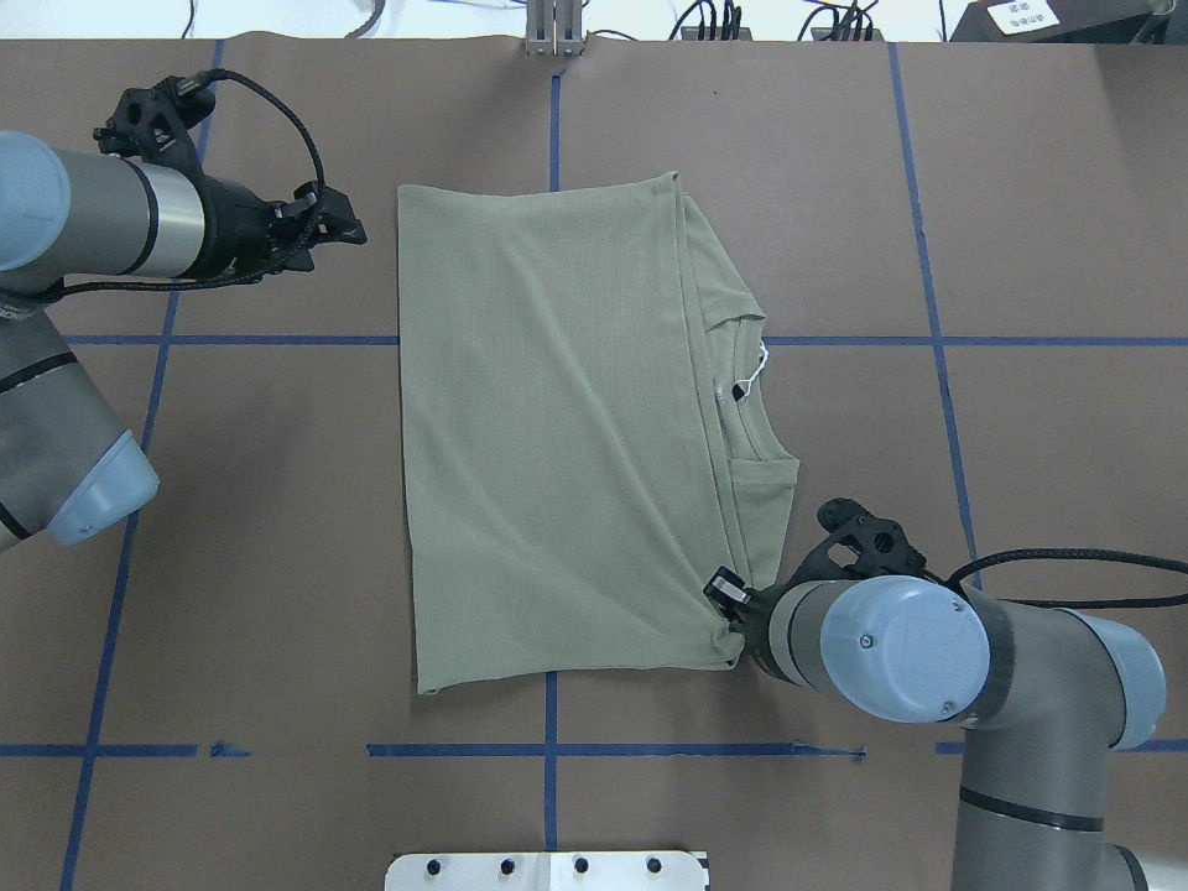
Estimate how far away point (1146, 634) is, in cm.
79.9
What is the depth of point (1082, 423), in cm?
86.8
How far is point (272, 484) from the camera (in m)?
0.840
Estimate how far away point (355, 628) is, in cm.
79.3
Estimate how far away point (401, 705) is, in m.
0.767
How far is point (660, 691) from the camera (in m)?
0.772
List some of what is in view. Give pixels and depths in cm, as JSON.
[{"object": "aluminium frame post", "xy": [552, 27], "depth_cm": 99.0}]
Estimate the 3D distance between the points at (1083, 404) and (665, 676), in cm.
51.1
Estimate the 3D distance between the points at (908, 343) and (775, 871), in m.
0.526
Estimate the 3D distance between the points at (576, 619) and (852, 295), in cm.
45.9
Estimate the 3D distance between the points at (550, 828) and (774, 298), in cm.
56.6
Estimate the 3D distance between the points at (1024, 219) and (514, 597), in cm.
69.5
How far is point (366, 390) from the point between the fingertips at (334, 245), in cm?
16.7
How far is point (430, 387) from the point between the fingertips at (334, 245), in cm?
16.8
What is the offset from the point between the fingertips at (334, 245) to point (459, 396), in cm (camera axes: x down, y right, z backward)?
12.8, 9.8, -9.9
